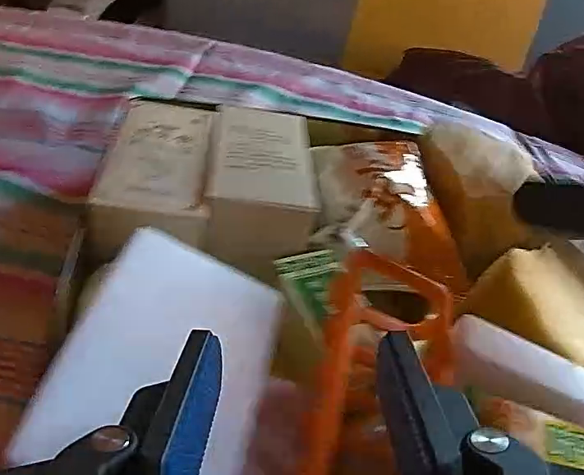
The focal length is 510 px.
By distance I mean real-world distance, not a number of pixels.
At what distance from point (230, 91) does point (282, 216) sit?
0.705ft

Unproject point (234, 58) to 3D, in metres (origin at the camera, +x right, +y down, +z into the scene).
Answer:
(-0.054, -0.165, 0.447)

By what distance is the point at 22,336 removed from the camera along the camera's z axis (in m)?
0.206

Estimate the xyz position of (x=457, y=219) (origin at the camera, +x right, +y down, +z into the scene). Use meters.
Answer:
(0.092, -0.010, 0.270)

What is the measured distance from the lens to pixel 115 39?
0.431 metres

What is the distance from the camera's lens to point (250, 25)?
0.922 m

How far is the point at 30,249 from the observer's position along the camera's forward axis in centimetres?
24.1

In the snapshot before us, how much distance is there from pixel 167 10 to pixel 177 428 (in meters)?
0.984

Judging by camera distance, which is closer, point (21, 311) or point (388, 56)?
point (21, 311)

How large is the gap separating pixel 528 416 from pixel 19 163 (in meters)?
0.307

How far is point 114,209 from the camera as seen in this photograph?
20.1 centimetres

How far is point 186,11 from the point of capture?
91.1cm

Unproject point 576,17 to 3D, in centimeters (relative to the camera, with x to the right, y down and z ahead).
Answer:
(61.0, -46.3, 88.2)

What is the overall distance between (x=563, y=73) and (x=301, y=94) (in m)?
0.365

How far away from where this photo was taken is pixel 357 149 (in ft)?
0.916

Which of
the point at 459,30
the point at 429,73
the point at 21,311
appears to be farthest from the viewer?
the point at 459,30

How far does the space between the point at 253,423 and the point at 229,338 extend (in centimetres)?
2.8

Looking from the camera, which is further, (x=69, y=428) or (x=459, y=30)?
(x=459, y=30)

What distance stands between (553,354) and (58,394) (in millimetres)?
180

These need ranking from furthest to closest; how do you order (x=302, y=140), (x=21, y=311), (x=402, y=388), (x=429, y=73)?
(x=429, y=73)
(x=302, y=140)
(x=21, y=311)
(x=402, y=388)

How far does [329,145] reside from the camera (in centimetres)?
29.6

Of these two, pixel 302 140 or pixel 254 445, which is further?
pixel 302 140

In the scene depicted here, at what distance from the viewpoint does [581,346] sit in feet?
0.646
